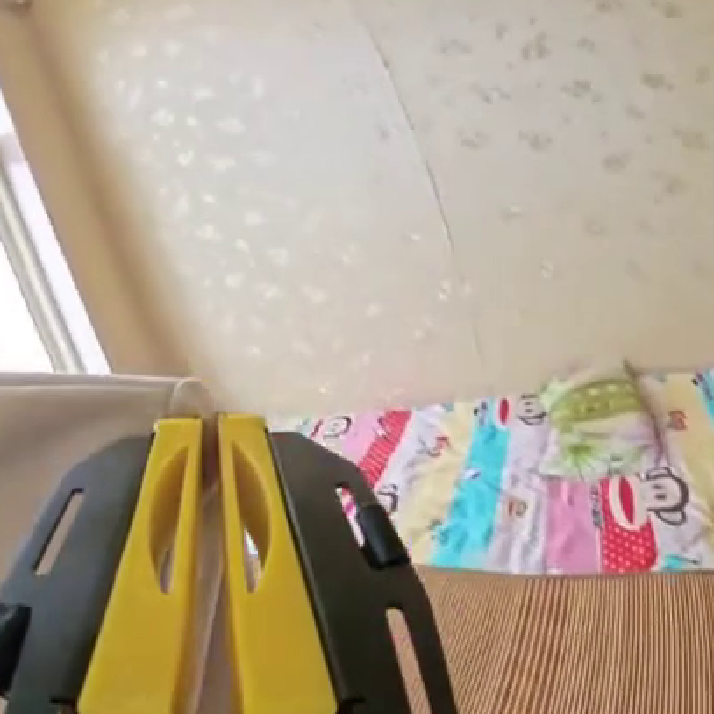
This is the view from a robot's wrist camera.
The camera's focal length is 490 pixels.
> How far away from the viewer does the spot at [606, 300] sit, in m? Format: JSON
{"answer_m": 1.701}
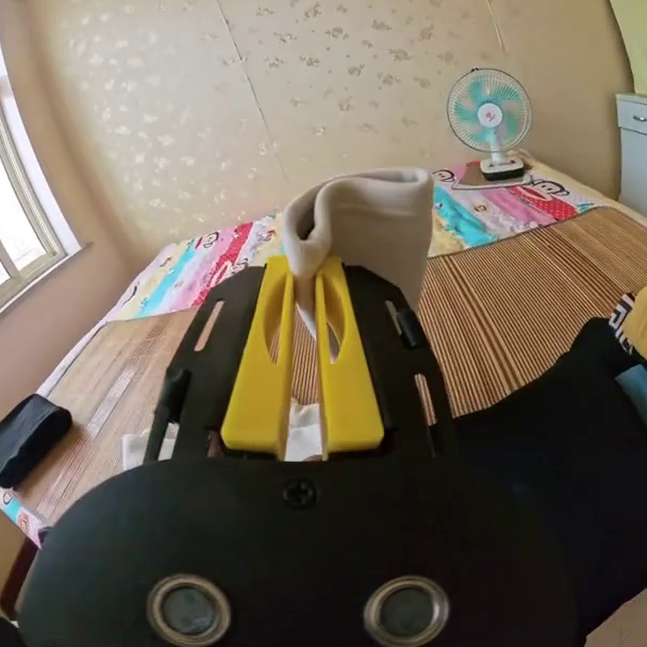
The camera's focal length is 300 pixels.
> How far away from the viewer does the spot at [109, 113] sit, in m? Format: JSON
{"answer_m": 1.393}
